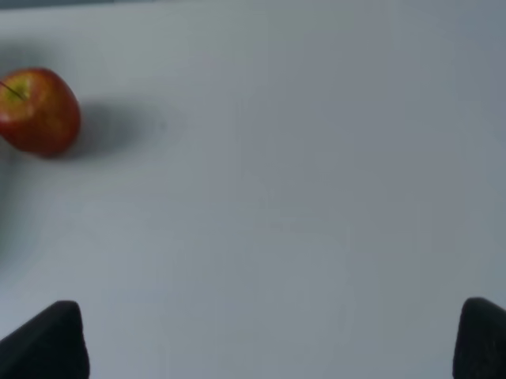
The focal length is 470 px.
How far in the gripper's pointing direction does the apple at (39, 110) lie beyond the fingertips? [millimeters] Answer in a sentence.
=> The forward offset of the apple at (39, 110) from the gripper's fingertips along the gripper's pointing direction is 346 mm.
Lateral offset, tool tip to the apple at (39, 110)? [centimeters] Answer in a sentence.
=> Compared with the fingertips, the apple at (39, 110) sits off to the side by 20.1 cm left.
